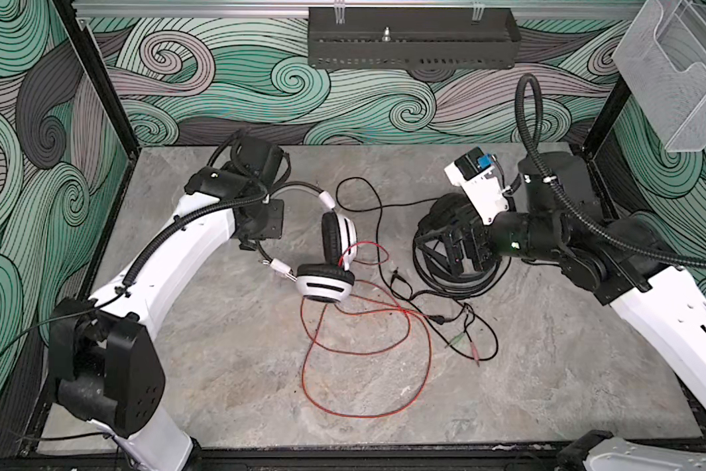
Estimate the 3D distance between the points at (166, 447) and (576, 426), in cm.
65.6
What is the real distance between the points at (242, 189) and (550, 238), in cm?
36.7
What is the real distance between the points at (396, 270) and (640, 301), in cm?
59.0
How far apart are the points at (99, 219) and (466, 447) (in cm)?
91.6
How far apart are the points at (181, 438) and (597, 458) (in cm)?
54.3
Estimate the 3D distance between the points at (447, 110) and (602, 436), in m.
0.777
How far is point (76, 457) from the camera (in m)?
0.798
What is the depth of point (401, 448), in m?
0.818
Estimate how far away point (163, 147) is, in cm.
125.9
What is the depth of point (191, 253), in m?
0.530
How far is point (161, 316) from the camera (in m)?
0.492
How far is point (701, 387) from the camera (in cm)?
43.4
